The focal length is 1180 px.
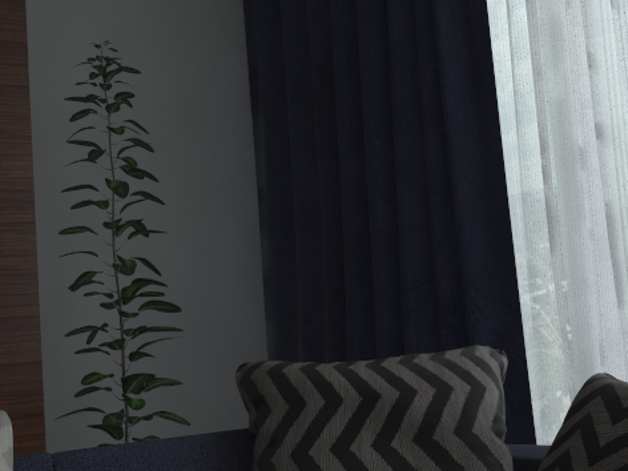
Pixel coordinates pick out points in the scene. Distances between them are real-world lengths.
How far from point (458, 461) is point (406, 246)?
1.52 metres

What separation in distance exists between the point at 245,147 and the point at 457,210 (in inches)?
57.9

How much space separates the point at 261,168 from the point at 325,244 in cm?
63

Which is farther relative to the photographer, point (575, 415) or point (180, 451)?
point (180, 451)

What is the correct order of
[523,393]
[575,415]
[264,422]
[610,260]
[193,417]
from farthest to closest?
[193,417] > [523,393] > [610,260] > [264,422] > [575,415]

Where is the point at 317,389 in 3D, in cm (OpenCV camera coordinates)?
(1, 32, 244)

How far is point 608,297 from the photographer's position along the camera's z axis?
311cm

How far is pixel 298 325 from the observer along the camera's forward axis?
4569 mm

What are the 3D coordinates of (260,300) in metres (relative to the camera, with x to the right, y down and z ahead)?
(-0.21, 0.26, 4.76)

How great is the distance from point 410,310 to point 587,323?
71 centimetres

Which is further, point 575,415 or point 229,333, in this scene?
point 229,333

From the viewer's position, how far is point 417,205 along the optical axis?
12.4ft

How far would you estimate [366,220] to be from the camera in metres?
4.09

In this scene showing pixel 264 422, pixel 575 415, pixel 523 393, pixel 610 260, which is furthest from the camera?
pixel 523 393

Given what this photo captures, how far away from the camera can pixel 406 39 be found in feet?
12.5

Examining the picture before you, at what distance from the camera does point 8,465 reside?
215 centimetres

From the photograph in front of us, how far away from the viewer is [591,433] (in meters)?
2.07

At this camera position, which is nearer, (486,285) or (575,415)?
(575,415)

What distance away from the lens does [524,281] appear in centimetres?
345

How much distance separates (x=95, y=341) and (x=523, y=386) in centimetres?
176

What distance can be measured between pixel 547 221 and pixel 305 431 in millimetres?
1170

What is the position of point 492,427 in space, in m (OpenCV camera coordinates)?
(0.36, 0.39, 2.37)

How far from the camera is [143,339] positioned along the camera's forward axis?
178 inches
